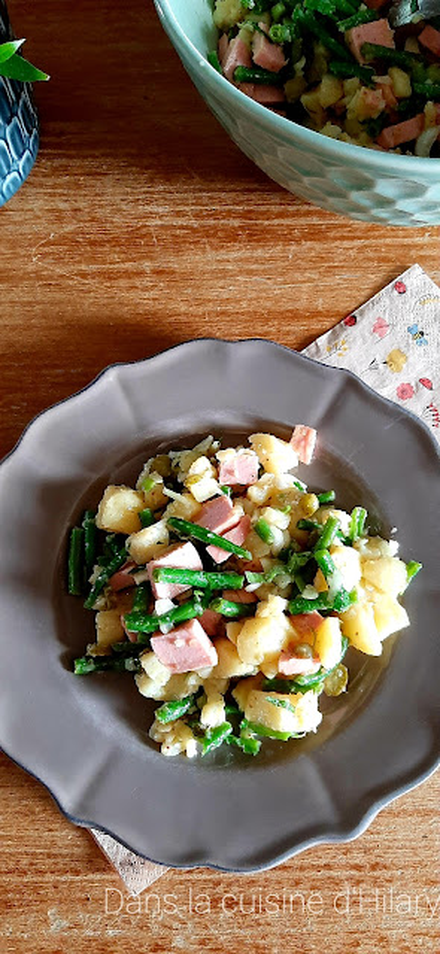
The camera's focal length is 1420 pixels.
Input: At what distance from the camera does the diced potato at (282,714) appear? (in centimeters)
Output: Depth: 66.7 centimeters.
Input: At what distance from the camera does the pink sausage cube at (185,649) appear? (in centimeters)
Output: Depth: 66.4 centimeters.
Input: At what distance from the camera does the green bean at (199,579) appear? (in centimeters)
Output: Depth: 67.4 centimeters.
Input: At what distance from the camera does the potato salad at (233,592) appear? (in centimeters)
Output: Depth: 69.0 centimeters.
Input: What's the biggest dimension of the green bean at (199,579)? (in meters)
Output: About 0.043 meters, I think.
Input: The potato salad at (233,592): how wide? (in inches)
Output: roughly 6.5 inches
